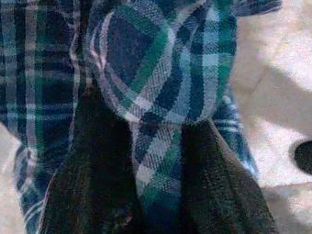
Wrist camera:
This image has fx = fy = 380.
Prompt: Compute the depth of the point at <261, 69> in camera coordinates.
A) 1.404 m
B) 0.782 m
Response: B

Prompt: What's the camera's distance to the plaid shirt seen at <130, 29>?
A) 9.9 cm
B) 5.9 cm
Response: B

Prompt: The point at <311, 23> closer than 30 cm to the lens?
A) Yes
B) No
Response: B

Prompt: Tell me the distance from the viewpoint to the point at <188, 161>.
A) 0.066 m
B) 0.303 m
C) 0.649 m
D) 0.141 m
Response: A

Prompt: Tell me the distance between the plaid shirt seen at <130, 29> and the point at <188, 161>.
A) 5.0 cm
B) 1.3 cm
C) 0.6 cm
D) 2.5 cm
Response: D

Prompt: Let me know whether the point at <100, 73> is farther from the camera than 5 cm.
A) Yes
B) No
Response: A

